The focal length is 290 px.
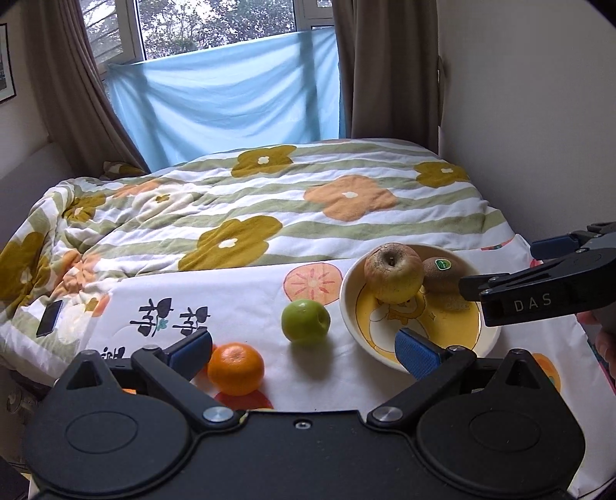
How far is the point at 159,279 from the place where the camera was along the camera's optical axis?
1.411 ft

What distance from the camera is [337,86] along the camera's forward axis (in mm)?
1354

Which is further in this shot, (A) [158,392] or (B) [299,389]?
(B) [299,389]

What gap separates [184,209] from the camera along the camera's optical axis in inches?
38.14

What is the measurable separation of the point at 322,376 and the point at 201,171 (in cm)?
113.9

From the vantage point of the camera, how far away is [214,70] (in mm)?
1213

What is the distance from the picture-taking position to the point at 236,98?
1.338m

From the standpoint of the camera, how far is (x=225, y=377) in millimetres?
260

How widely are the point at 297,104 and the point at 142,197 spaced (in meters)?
0.949

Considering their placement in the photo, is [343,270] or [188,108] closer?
[343,270]

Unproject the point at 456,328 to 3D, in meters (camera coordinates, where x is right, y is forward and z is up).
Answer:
(0.185, 0.305, -0.074)

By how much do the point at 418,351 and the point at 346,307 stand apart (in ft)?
0.665

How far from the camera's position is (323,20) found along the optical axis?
3.568ft

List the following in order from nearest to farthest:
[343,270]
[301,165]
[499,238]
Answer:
[343,270] → [499,238] → [301,165]

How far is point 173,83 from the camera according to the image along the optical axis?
121.9 cm

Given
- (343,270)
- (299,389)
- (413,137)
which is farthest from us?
(413,137)

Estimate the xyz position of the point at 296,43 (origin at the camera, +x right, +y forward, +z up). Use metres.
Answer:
(-0.036, 1.164, 1.163)

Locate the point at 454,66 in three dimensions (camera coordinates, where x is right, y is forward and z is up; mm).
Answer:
(699, 944, 922)

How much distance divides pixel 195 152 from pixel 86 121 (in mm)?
743

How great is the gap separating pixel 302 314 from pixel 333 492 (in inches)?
10.25

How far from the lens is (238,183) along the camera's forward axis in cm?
106.2

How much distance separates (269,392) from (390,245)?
21.6 cm

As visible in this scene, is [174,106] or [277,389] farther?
[174,106]
